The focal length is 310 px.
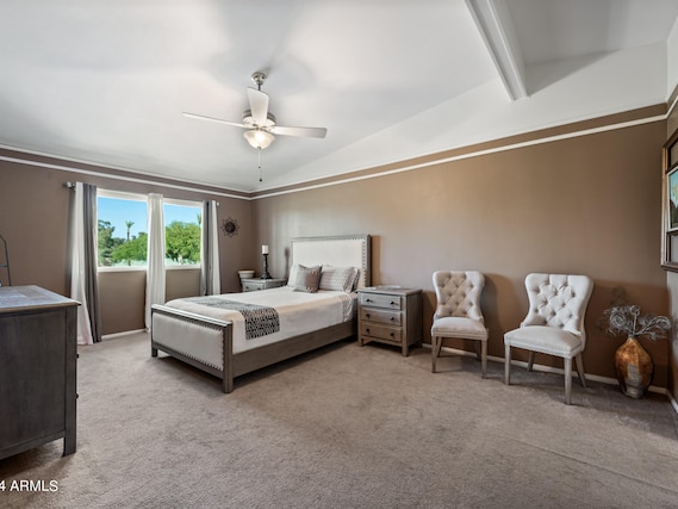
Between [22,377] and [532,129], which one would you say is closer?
[22,377]

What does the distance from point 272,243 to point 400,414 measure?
4.53 metres

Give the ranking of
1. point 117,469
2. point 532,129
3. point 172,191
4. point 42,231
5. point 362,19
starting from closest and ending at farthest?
1. point 117,469
2. point 362,19
3. point 532,129
4. point 42,231
5. point 172,191

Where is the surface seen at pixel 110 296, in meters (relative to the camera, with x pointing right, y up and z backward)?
(-3.46, -0.63, -4.88)

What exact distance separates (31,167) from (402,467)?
554cm

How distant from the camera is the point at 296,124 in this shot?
396cm

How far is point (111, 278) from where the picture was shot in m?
4.91

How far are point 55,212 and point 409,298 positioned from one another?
4890 millimetres

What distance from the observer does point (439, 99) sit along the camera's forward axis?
363 centimetres

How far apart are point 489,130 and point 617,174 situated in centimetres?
134

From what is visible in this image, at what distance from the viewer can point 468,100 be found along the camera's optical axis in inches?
140

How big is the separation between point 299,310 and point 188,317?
114 cm

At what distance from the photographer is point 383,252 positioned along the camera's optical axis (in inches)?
179

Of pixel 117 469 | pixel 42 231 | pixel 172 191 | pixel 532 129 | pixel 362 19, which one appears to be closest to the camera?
pixel 117 469

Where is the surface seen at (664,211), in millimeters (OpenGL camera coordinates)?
(2743, 361, -2464)

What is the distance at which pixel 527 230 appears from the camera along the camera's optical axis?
3.29 meters

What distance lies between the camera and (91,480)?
69.4 inches

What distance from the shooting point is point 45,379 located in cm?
194

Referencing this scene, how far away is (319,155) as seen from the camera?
5163mm

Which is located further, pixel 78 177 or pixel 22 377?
pixel 78 177

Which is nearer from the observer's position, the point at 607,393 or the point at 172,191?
the point at 607,393

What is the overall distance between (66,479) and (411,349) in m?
3.31

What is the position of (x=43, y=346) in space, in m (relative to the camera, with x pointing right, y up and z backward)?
(-1.75, -0.55, -1.93)
